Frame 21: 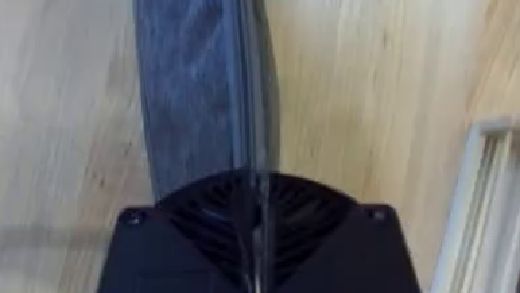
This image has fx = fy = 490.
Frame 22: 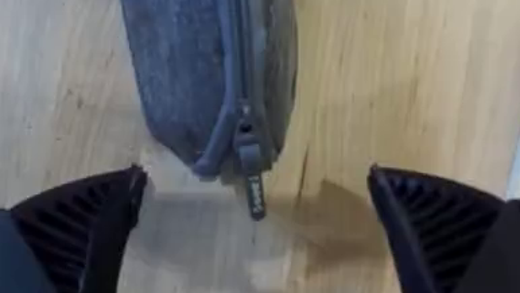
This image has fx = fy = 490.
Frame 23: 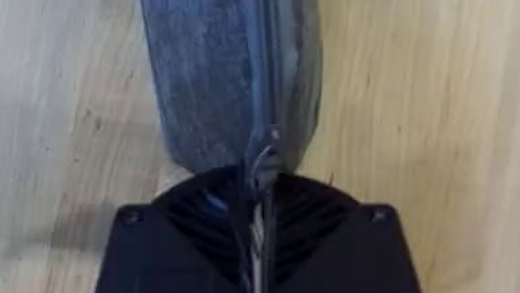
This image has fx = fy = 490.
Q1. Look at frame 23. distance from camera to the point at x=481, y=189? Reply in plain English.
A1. Roughly 0.281 m.

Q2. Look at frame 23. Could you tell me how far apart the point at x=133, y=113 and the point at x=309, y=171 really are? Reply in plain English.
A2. Somewhere around 0.097 m.

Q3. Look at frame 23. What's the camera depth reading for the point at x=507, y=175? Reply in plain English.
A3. Looks like 0.284 m.

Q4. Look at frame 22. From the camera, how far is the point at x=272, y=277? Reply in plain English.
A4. Maybe 0.273 m.

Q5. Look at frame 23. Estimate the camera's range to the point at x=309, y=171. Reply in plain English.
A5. Around 0.264 m.

